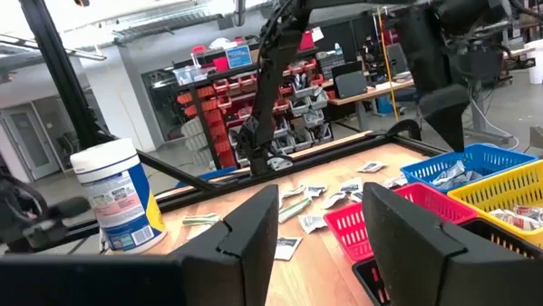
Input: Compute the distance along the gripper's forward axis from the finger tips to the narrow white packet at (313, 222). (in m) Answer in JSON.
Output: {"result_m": 0.324}
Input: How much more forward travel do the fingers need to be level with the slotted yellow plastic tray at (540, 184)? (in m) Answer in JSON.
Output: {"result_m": 0.251}
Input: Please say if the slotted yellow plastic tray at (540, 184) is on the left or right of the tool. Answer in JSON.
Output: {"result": "right"}
